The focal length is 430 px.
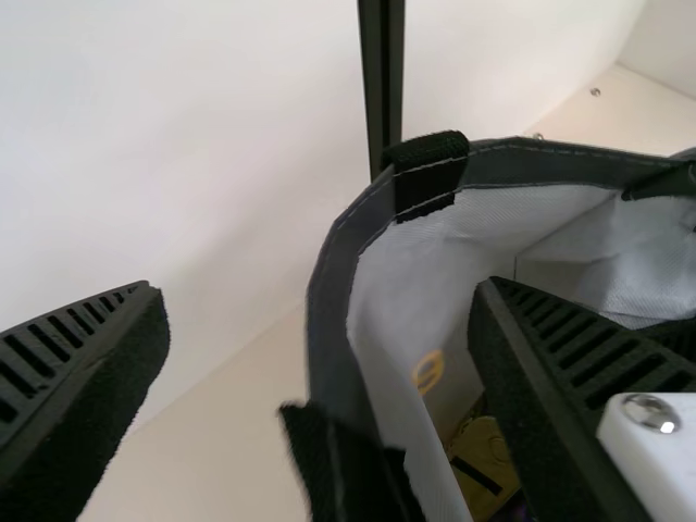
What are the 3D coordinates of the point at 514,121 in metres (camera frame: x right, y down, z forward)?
(0.217, -0.173, 0.549)

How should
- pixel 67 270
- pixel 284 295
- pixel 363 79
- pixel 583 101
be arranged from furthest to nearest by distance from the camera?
pixel 583 101 > pixel 284 295 > pixel 363 79 > pixel 67 270

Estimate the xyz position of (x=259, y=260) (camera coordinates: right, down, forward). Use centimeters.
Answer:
(-8.1, 0.6, 39.0)

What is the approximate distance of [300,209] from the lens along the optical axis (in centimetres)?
37.9

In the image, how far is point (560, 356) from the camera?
0.272 ft

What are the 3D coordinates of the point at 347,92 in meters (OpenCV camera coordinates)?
(0.000, -0.122, 0.321)

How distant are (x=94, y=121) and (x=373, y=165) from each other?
24.5 centimetres

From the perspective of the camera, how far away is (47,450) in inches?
2.65

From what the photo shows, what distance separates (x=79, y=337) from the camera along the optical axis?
0.290ft

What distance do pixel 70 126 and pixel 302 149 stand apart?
15.9cm

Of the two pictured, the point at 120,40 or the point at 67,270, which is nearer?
the point at 120,40

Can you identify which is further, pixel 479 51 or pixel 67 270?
pixel 479 51

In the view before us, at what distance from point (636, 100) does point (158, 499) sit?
2.624ft

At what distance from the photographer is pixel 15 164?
0.680 feet

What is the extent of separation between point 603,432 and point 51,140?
252 mm

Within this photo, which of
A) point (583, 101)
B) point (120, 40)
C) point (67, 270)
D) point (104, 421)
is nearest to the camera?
point (104, 421)

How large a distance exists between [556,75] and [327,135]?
0.376 metres

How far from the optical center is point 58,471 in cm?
7.0

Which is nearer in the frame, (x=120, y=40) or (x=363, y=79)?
(x=120, y=40)

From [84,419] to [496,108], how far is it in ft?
1.667

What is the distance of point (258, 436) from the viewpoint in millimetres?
429

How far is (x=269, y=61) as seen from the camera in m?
0.260

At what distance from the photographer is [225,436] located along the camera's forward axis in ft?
1.412
